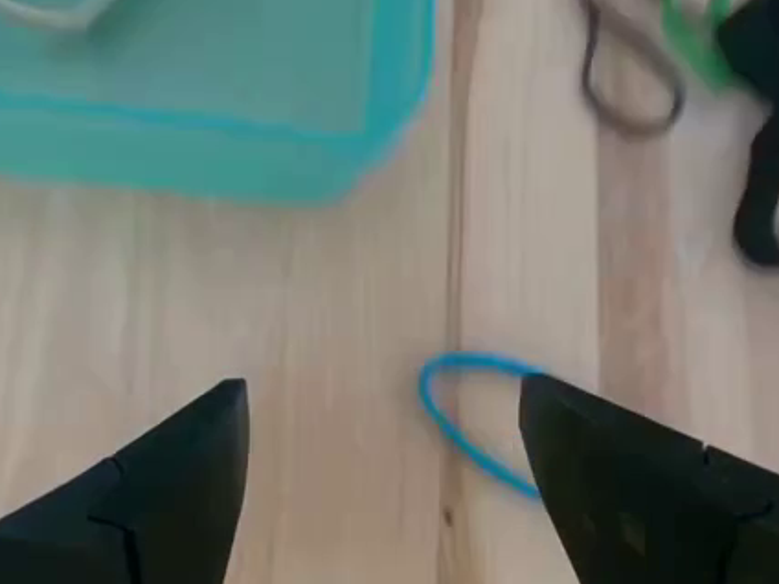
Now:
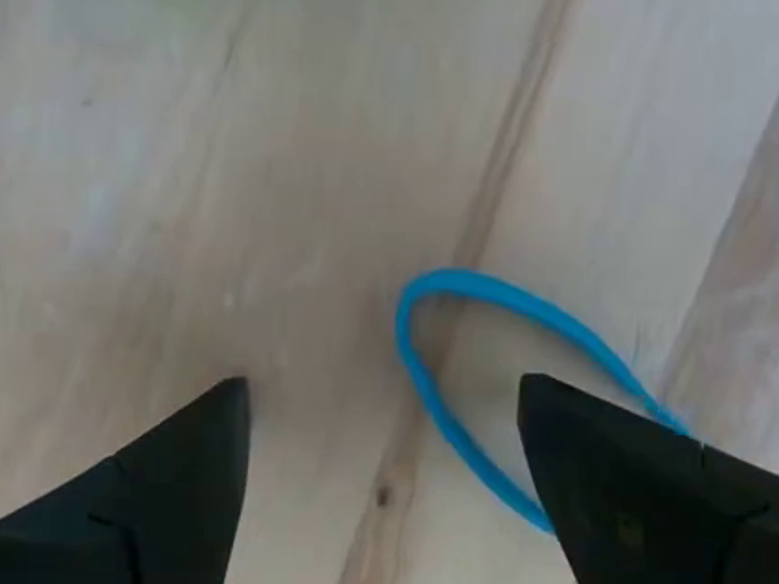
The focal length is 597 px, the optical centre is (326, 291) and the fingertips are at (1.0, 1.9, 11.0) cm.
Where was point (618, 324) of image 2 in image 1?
[559, 362]
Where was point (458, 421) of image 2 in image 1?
[480, 450]
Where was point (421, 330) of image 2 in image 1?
[438, 398]
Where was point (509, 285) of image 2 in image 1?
[485, 353]
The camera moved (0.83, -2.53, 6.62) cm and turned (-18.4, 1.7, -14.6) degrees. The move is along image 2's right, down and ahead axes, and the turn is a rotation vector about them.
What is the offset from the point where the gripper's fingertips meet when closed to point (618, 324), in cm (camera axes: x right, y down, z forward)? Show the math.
Same point in image 1: (559, 362)
Lens distortion: small
With the camera's turn undone = (559, 362) rotated by (18.4, -1.7, 14.6) degrees = (538, 225)
Parallax in y = 225 - 324 = -99 px
Pixels from centre = 225 - 291 = -66 px
Depth = (focal length * move down - pixels from centre * move ahead) / parallax = (597 * (-2.53) - (-66) * 6.62) / (-99) = (-1510.41 - (-436.92)) / (-99) = -1073.49 / (-99) = 10.8 cm
Right of the camera = (x - centre x) * depth / focal length = (618 - 326) * 10.8 / 597 = 5.3 cm
Down from the camera = (y - centre y) * depth / focal length = (324 - 291) * 10.8 / 597 = 0.6 cm
From the fingertips = (right, down, depth) - fingertips = (5.3, 0.6, 10.8) - (1.0, 1.9, 11.0) = (4.3, -1.3, -0.2) cm
Would the fingertips close on that exact spot? maybe
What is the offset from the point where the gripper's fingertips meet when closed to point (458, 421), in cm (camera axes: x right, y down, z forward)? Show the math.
Same point in image 1: (480, 450)
Lens distortion: small
With the camera's turn undone = (480, 450) rotated by (18.4, -1.7, 14.6) degrees = (436, 286)
Parallax in y = 286 - 421 = -135 px
Pixels from centre = 286 - 291 = -5 px
Depth = (focal length * move down - pixels from centre * move ahead) / parallax = (597 * (-2.53) - (-5) * 6.62) / (-135) = (-1510.41 - (-33.1)) / (-135) = -1477.31 / (-135) = 10.9 cm
Right of the camera = (x - centre x) * depth / focal length = (458 - 326) * 10.9 / 597 = 2.4 cm
Down from the camera = (y - centre y) * depth / focal length = (421 - 291) * 10.9 / 597 = 2.4 cm
From the fingertips = (right, down, depth) - fingertips = (2.4, 2.4, 10.9) - (1.0, 1.9, 11.0) = (1.4, 0.5, -0.1) cm
Would the fingertips close on that exact spot? yes
